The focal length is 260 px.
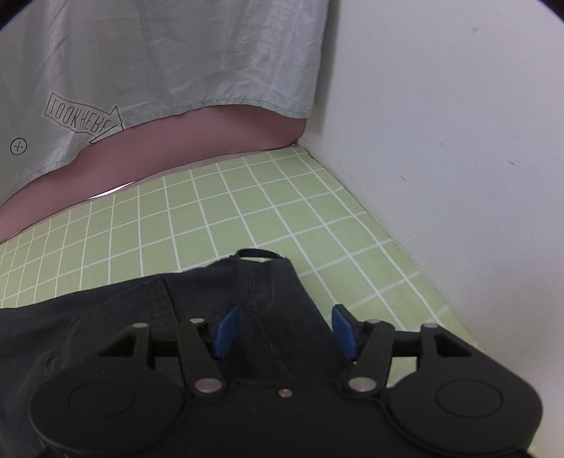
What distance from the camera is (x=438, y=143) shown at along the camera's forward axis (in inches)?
6.92

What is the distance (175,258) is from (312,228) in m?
0.140

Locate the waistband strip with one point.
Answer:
[271,282]

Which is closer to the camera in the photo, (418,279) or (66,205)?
(418,279)

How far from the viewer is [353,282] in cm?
22.8

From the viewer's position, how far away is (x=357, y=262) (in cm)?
24.2

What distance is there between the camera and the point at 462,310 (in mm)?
196

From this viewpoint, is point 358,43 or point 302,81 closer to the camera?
point 358,43

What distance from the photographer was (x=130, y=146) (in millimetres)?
298

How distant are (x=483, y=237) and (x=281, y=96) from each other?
0.270 metres

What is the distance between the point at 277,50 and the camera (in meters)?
0.254

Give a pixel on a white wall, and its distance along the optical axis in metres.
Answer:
[458, 140], 0.157 metres

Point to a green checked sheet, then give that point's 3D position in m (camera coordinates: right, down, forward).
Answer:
(219, 218), at (-0.076, -0.029, 0.275)

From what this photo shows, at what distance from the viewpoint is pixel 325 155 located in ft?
1.123

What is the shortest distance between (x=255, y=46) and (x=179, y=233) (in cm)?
24.9

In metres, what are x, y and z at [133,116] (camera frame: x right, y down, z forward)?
(-0.209, -0.174, 0.277)

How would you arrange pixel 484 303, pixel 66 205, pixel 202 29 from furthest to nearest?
pixel 66 205
pixel 202 29
pixel 484 303

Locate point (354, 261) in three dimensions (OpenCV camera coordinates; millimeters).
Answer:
(60, 14, 244)

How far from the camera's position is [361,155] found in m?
0.272

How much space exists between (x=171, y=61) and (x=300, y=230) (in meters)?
0.272
